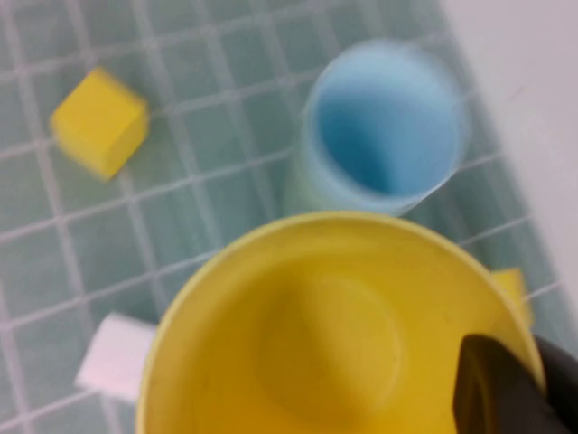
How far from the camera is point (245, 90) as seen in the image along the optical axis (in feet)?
1.259

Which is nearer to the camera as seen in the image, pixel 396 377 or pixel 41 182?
pixel 396 377

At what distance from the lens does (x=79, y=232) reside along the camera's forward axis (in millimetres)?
330

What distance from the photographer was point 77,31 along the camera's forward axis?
1.207 feet

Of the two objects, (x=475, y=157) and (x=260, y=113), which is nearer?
(x=260, y=113)

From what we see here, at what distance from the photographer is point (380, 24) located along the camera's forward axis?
0.425 meters

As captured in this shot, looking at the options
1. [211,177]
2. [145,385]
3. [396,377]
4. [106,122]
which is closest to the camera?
[145,385]

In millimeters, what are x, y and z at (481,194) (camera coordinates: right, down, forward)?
(147, -22, 406)

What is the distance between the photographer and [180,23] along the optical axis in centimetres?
38.7

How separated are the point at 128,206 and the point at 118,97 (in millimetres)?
67

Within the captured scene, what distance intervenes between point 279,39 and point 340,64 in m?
0.162

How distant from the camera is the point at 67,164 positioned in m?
0.341

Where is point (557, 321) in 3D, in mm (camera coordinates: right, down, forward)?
(194, 69, 388)

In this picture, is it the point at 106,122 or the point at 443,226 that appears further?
the point at 443,226

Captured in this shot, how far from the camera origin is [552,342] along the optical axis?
15.04 inches

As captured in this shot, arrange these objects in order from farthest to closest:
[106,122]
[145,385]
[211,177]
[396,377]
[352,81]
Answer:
[211,177] > [106,122] > [352,81] > [396,377] > [145,385]

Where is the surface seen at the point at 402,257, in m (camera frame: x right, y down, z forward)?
(0.027, 0.007, 0.121)

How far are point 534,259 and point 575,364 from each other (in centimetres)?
32.9

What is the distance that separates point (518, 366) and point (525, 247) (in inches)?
13.12

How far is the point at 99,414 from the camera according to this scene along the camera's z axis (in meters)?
0.303

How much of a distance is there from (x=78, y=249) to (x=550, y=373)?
0.286 meters

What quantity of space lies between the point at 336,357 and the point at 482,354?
51 mm

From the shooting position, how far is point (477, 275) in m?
0.108
